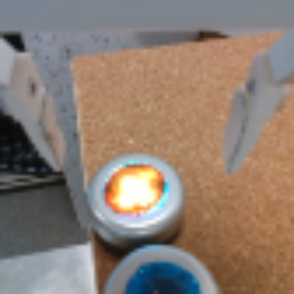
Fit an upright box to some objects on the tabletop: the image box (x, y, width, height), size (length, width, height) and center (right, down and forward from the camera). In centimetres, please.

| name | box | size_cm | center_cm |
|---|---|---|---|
| silver round tap light | [88, 154, 94, 94] | [6.4, 6.3, 4.3] | [-0.8, 4.3, 26.4] |

